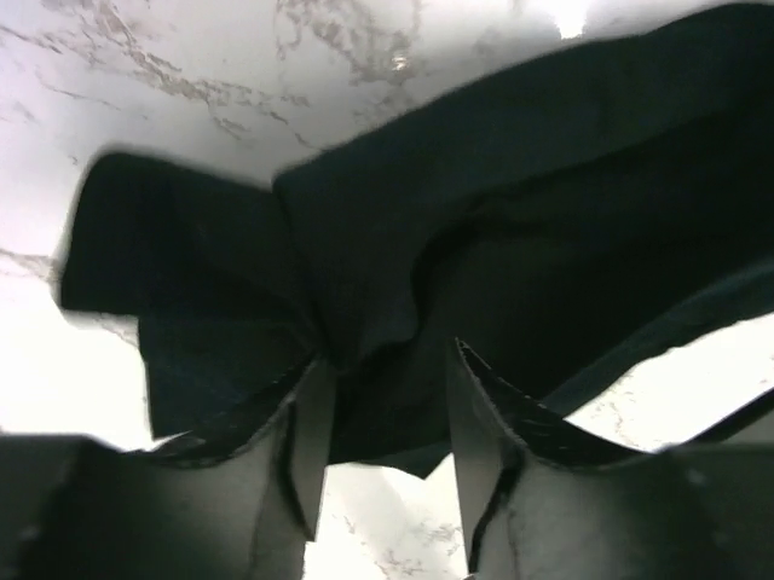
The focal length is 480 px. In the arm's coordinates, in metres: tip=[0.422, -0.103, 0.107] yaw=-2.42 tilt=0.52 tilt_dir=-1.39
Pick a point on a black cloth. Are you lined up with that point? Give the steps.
Black cloth: at (565, 216)
Going straight down, the gripper lands at: (341, 263)
Gap right in the image ≈ 0.113 m
Gap up in the image ≈ 0.014 m
Image right, in the arm's axes = (cos(yaw), sin(yaw)) = (cos(-2.42), sin(-2.42)) = (-0.751, -0.661)
Image up, in the arm's axes = (-sin(yaw), cos(yaw)) = (0.661, -0.751)
Move = gap right × image right + gap up × image up = 0.113 × (-0.751, -0.661) + 0.014 × (0.661, -0.751) = (-0.076, -0.085) m
Goal = tip + move = (0.422, -0.103) + (-0.076, -0.085) = (0.346, -0.188) m
Length of the move = √((-0.076)² + (-0.085)²) = 0.114 m
Lined up (within 0.02 m)? 0.114 ≥ 0.02, so no
